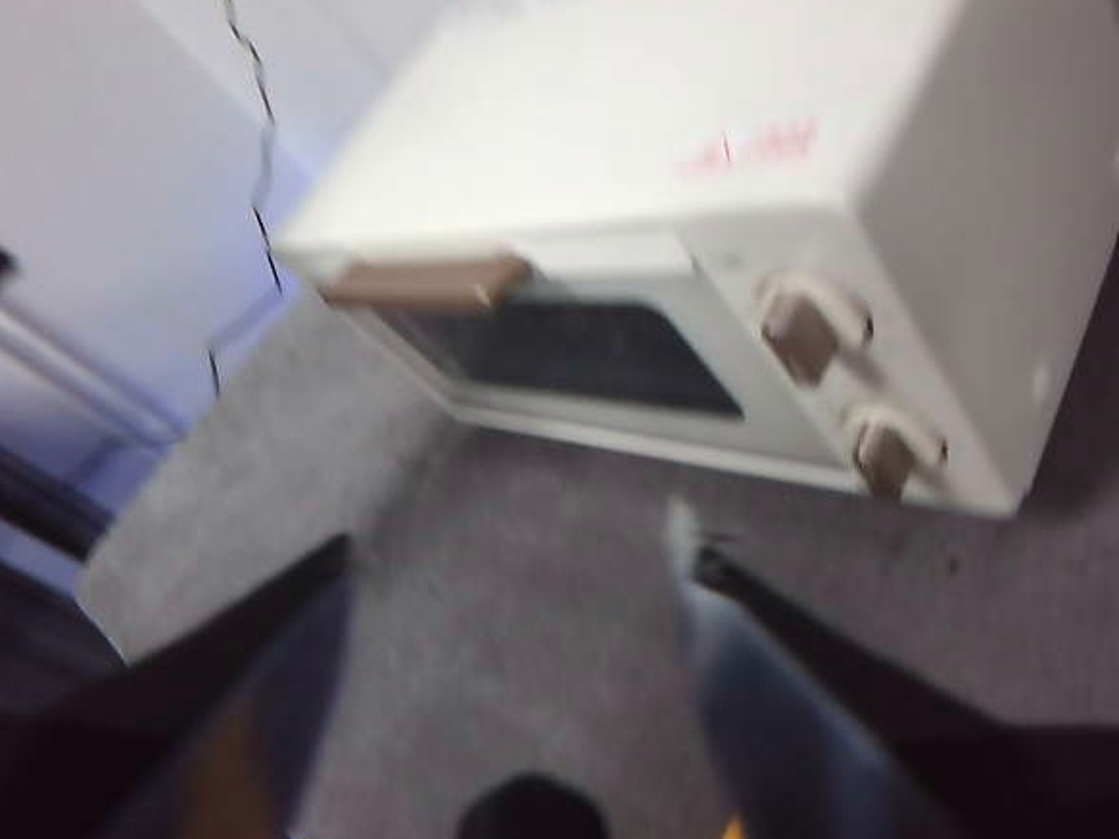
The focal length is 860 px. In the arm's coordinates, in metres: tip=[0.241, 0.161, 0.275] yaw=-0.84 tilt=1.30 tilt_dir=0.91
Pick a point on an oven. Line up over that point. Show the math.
Oven: pixel (661, 123)
Where the gripper would land: below the image
Gap right in the image ≈ 0.032 m
Gap up in the image ≈ 0.216 m
Image right, in the arm's axes = (cos(yaw), sin(yaw)) = (cos(-0.84), sin(-0.84)) = (0.667, -0.745)
Image up, in the arm's axes = (-sin(yaw), cos(yaw)) = (0.745, 0.667)
Move = gap right × image right + gap up × image up = 0.032 × (0.667, -0.745) + 0.216 × (0.745, 0.667) = (0.182, 0.120) m
Target = tip + move = (0.241, 0.161) + (0.182, 0.120) = (0.423, 0.281) m
Length of the move = √(0.182² + 0.120²) = 0.218 m
Already lined up (within 0.02 m)? 0.218 ≥ 0.02, so no
